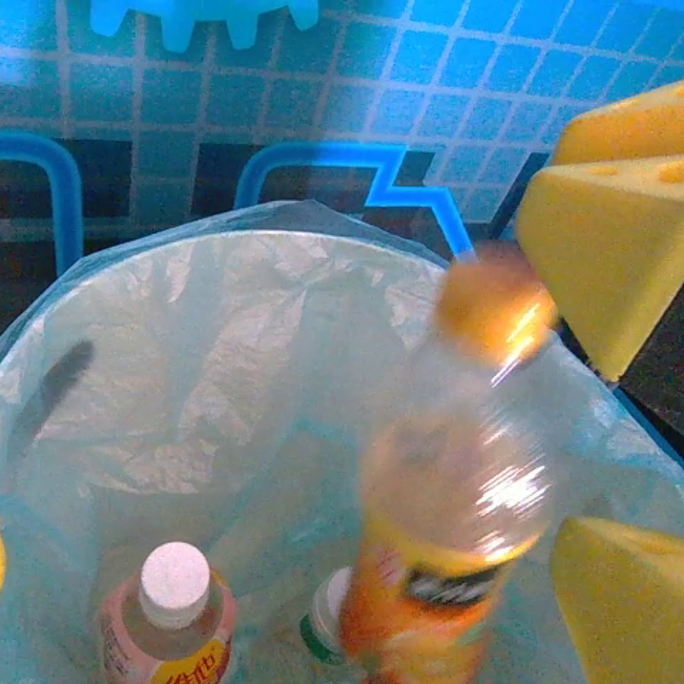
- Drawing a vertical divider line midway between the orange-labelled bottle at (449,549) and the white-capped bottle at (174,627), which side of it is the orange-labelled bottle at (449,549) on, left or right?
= right
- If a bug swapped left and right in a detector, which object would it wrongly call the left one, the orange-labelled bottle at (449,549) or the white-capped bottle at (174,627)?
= the orange-labelled bottle
